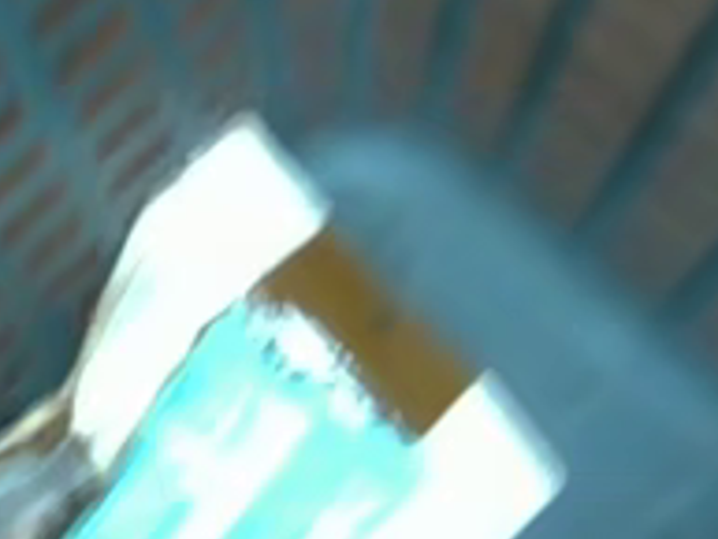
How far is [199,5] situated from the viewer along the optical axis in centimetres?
32.0

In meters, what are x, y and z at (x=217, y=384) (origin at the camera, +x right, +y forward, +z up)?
(-0.043, 0.357, -0.034)

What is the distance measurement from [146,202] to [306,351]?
68 mm

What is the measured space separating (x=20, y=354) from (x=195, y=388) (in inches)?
2.46

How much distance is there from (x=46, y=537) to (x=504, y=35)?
0.20 m

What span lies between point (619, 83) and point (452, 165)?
9.9 centimetres

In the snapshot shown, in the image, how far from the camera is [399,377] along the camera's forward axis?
0.38m

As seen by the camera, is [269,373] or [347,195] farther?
[347,195]

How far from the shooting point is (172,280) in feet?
1.22

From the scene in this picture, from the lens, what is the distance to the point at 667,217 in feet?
1.21

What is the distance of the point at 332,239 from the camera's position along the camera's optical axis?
0.40 metres

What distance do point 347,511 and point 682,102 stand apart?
14.3 centimetres

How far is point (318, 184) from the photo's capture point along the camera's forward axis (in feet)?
1.41

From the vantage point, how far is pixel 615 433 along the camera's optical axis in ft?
1.35

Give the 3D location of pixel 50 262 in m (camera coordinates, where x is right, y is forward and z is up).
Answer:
(-0.092, 0.352, 0.002)

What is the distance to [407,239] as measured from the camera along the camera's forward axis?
0.43 m

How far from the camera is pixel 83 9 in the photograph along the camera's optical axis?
280 mm

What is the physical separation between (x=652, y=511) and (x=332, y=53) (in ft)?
0.58

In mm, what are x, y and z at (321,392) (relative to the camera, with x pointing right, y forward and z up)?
(-13, 366, -37)

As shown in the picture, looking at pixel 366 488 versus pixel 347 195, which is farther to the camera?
pixel 347 195
